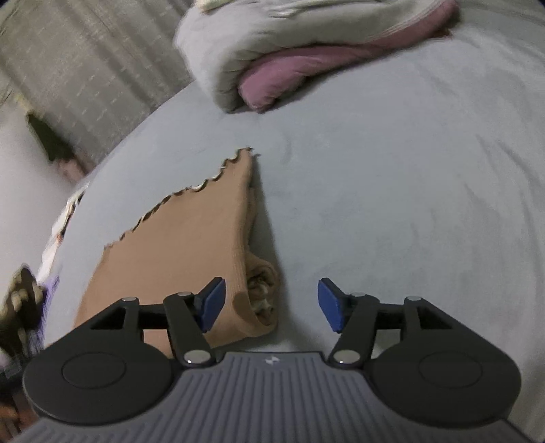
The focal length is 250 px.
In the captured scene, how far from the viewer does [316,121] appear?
0.324m

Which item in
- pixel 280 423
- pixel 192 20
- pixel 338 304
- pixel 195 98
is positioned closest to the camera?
pixel 280 423

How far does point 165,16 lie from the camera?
1.495m

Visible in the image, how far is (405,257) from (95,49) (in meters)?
2.702

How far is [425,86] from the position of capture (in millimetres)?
250

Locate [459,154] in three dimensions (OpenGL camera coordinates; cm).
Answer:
(16.7, 6.2, -17.8)

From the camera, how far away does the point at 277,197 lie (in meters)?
0.272

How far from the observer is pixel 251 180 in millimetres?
317

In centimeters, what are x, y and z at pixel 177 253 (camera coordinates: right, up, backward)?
(-11.8, -3.6, -29.5)

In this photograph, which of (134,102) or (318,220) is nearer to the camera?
(318,220)

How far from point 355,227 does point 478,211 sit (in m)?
0.103

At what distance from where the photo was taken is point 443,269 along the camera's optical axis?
5.56 inches

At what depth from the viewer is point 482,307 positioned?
0.368 ft

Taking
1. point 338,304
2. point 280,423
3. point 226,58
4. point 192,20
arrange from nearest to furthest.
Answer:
point 280,423, point 338,304, point 226,58, point 192,20

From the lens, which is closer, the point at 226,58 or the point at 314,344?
the point at 314,344

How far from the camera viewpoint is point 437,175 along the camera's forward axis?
0.595ft

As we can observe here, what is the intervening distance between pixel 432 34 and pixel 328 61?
8.92 inches

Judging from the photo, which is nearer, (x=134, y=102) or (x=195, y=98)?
(x=195, y=98)

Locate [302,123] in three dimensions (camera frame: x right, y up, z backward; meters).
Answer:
(0.040, 0.139, -0.336)

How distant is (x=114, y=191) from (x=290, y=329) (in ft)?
2.510

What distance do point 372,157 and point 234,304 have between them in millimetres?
186

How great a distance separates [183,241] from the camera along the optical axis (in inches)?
11.86

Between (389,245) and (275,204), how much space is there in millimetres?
131
